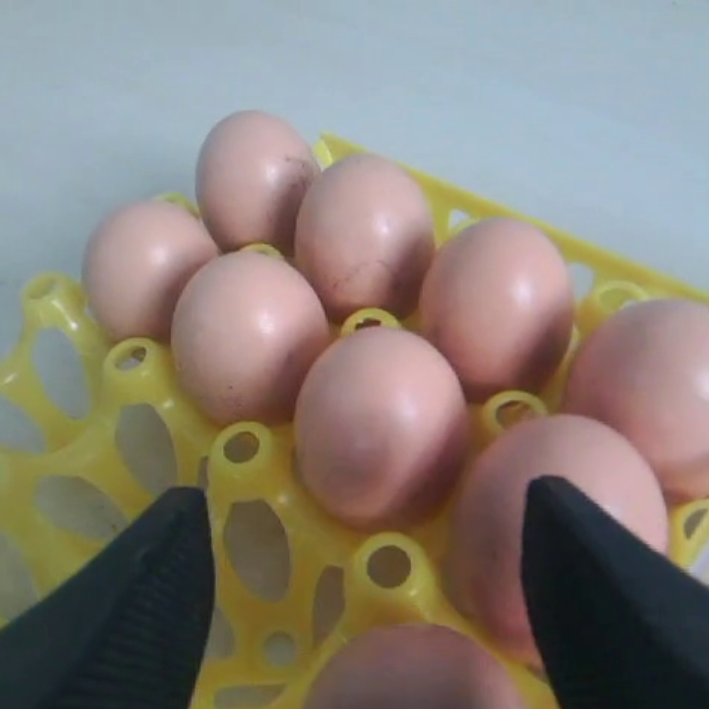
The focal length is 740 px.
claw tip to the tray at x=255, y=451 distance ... 6.7 cm
